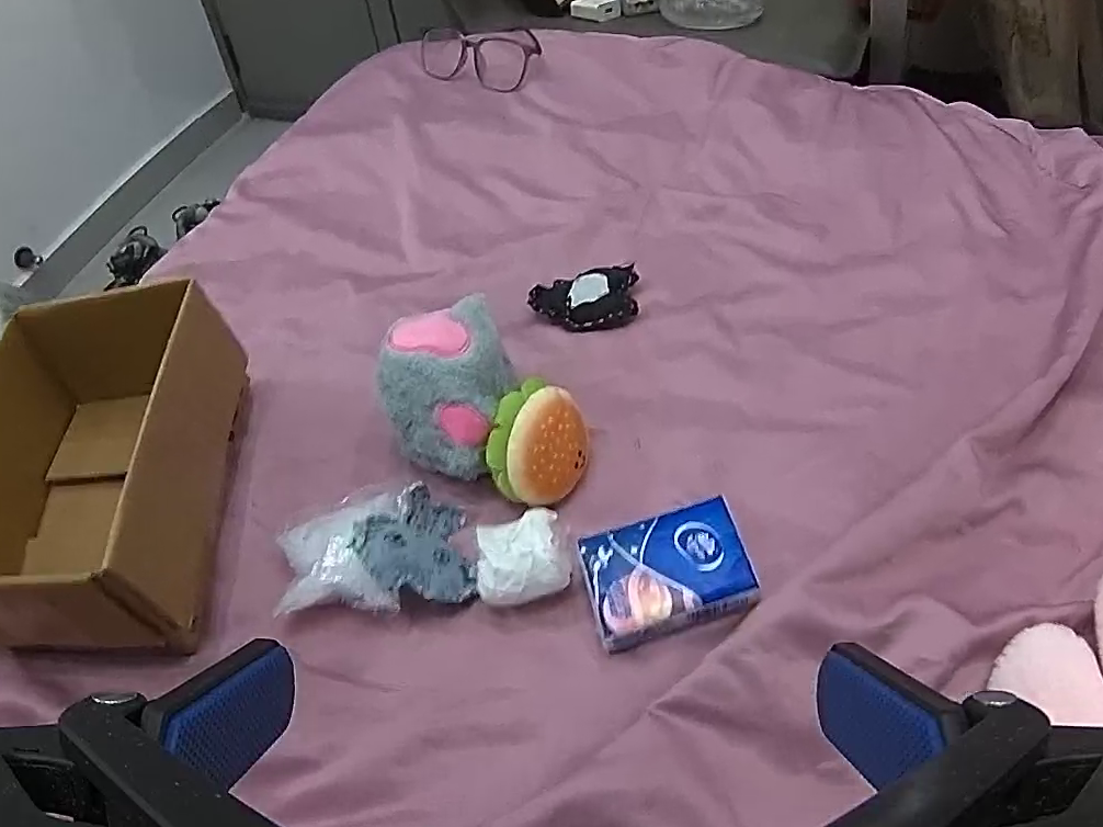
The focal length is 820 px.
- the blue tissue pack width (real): 2.8 inches
